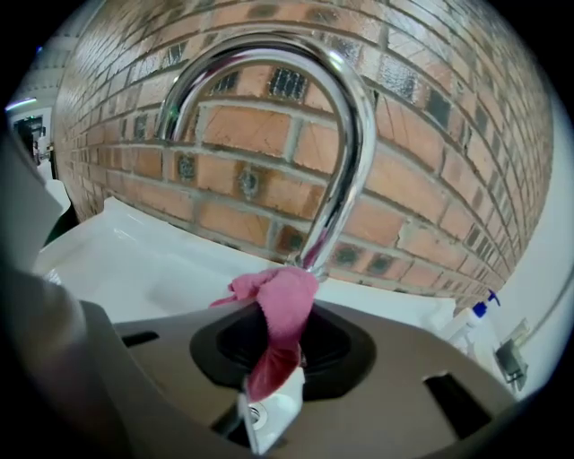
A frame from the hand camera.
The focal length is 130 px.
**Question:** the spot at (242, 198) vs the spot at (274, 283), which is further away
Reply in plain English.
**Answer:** That's the spot at (242, 198).

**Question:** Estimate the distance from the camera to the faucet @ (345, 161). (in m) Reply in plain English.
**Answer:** Estimated at 0.072 meters.

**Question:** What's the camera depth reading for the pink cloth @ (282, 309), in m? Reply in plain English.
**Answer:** About 0.079 meters from the camera.

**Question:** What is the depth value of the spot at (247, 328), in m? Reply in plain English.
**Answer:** 0.069 meters.

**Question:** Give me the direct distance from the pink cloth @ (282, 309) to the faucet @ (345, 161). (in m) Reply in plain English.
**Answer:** Estimated: 0.100 meters.

